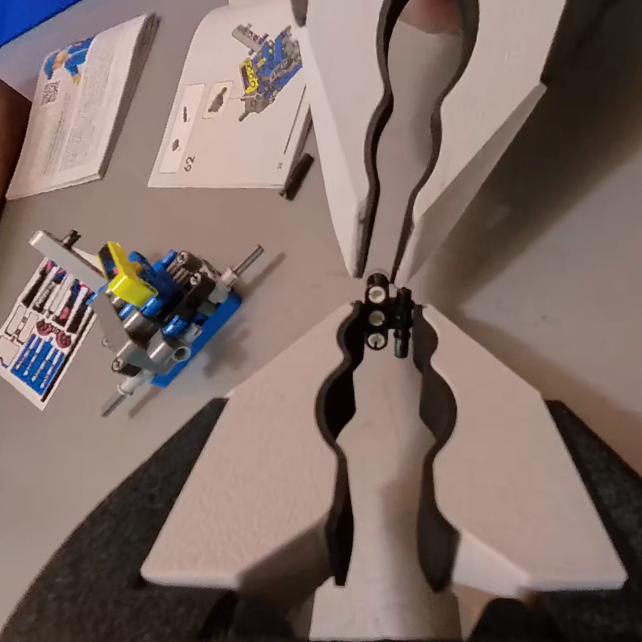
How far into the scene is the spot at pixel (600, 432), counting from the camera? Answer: Approximately 12.3 centimetres.
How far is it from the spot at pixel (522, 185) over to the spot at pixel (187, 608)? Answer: Straight line: 16.5 centimetres.
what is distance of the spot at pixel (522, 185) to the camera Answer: Maybe 16.7 centimetres.
